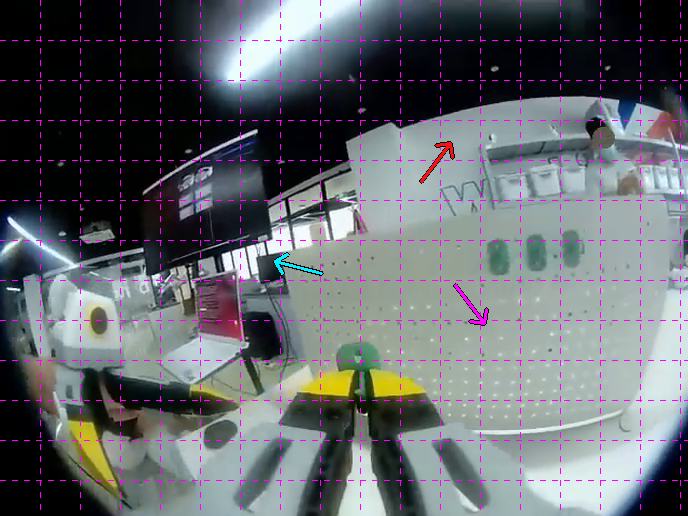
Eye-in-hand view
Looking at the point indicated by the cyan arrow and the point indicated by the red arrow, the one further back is the point indicated by the cyan arrow.
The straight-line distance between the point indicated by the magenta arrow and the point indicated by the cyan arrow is 298 centimeters.
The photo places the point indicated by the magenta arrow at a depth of 26 centimeters.
